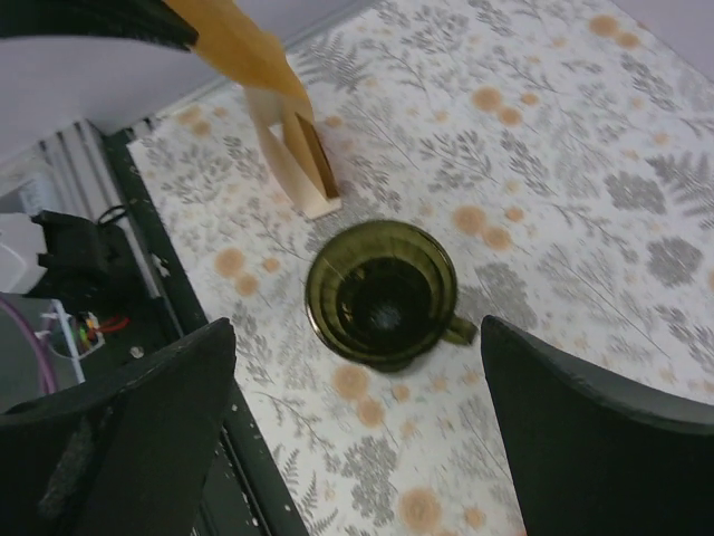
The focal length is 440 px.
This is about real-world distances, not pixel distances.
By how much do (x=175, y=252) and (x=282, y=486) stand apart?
0.32 metres

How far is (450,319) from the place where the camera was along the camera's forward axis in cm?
28.9

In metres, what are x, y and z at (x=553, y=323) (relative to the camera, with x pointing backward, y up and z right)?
(-0.480, -0.056, 0.212)

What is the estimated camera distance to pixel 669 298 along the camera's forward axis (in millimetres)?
473

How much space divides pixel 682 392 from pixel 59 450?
0.54m

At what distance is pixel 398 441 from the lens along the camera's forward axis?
46.0cm

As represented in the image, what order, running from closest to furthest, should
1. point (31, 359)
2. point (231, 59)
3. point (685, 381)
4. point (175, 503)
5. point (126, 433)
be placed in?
point (126, 433), point (175, 503), point (231, 59), point (685, 381), point (31, 359)

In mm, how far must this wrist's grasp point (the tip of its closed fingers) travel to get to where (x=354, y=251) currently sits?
185

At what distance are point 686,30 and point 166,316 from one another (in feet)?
2.46

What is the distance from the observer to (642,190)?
0.52 metres

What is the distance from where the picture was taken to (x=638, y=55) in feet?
1.90

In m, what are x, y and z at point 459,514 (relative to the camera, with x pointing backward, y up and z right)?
(-0.431, -0.240, 0.097)

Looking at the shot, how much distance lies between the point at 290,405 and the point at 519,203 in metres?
0.36

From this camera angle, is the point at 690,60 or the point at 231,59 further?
the point at 690,60

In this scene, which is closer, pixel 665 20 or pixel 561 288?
pixel 561 288

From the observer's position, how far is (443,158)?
566mm

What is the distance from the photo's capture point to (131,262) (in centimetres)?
56.5

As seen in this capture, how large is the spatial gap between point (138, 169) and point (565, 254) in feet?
1.91

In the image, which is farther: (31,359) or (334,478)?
(31,359)

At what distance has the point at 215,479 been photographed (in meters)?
0.47

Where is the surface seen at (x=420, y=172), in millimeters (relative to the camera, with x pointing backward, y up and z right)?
(-563, 129, 76)

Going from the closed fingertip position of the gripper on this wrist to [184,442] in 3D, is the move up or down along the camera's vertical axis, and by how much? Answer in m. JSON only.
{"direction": "down", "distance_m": 0.022}

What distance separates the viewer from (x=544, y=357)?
0.10m

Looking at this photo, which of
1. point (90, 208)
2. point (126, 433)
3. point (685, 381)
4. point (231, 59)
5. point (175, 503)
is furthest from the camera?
point (90, 208)

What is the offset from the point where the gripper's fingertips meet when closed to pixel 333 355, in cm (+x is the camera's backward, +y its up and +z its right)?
(-35.0, -7.5, -3.1)

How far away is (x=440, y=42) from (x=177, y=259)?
47.9cm

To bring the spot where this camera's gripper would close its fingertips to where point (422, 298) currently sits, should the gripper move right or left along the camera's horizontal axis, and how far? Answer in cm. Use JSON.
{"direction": "right", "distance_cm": 4.9}
